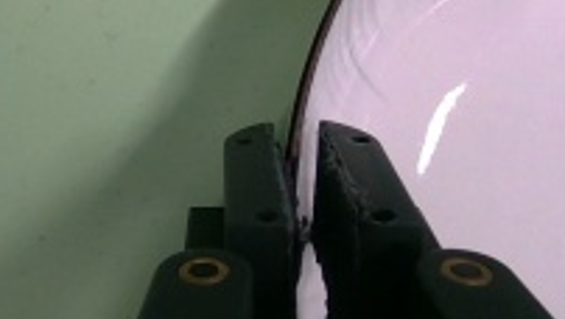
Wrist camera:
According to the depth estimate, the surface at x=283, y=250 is 0.077 meters from the camera.
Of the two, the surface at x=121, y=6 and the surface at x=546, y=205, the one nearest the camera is the surface at x=121, y=6.
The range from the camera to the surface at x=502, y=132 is 0.142 meters.
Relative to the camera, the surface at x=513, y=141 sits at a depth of 0.143 meters.
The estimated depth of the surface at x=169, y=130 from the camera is 0.124 meters.
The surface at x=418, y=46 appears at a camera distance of 0.131 meters.
